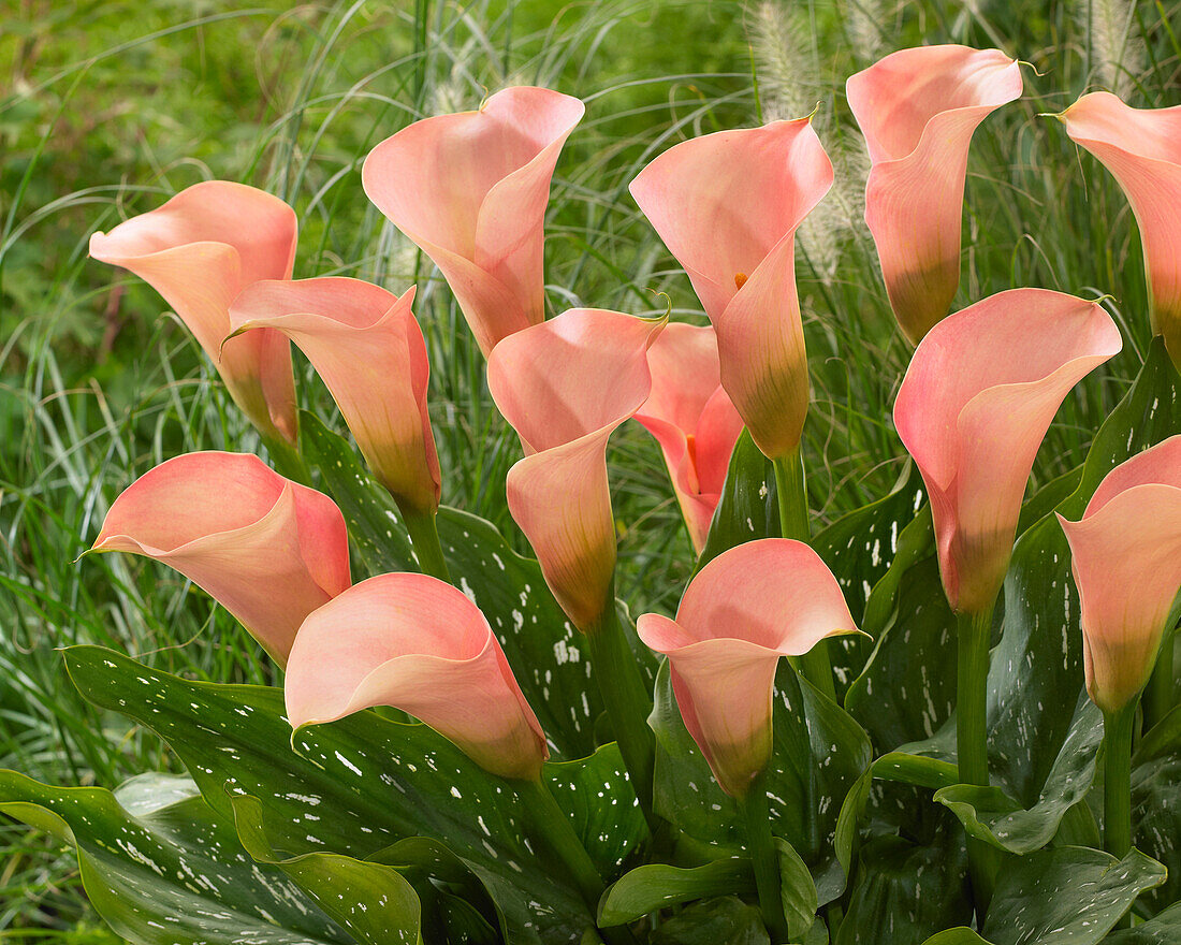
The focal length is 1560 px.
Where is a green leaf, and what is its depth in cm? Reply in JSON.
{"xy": [484, 582], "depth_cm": 58.8}
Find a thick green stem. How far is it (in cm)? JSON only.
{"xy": [975, 737], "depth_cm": 47.6}
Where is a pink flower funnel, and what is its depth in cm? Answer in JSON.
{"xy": [744, 258], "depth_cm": 48.5}
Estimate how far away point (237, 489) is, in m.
0.470
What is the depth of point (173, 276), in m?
0.488
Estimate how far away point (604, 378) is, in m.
0.450
